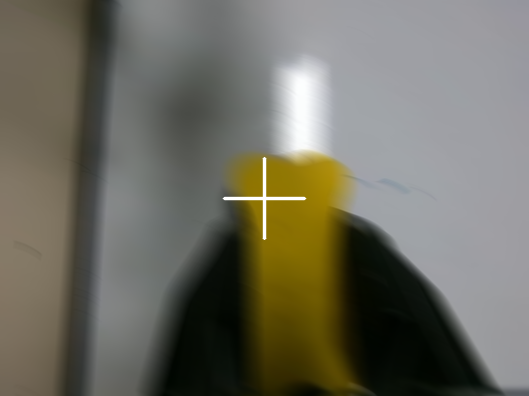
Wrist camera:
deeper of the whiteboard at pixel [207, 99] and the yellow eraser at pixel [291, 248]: whiteboard
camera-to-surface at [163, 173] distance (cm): 11.8
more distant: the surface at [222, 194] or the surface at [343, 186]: surface at [222, 194]
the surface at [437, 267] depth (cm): 11.8
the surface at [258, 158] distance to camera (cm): 9.8
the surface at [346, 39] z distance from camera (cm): 13.0
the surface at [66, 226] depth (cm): 11.4
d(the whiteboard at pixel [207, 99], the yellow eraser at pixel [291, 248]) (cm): 6.8
